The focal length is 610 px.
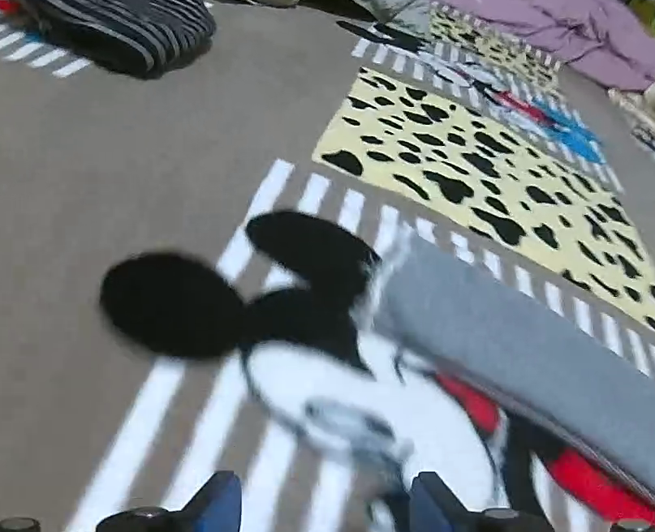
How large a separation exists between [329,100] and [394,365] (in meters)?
0.290

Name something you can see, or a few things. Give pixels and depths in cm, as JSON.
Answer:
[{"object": "grey garment", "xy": [634, 425], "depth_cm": 27.1}]

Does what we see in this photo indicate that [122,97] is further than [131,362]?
Yes

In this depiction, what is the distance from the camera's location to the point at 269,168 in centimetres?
35.9

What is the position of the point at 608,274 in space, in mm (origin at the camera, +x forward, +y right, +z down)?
(426, 213, 2)

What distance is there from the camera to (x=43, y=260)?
0.769 ft

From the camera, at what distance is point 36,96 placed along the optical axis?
0.337 meters

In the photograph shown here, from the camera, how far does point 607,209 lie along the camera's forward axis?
1.784ft

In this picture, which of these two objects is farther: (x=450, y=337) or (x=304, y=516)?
(x=450, y=337)

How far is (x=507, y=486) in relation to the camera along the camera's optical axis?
0.753ft

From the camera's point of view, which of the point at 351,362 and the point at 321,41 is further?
the point at 321,41

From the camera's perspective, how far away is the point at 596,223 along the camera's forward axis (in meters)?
0.498

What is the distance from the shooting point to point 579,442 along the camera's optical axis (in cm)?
25.6

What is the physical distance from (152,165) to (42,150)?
0.062m

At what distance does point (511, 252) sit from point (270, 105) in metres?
0.202

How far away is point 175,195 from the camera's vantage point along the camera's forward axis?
11.99 inches

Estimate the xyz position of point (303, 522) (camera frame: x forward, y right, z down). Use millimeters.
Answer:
(186, -8, 84)

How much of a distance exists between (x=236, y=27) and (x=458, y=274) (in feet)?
1.265
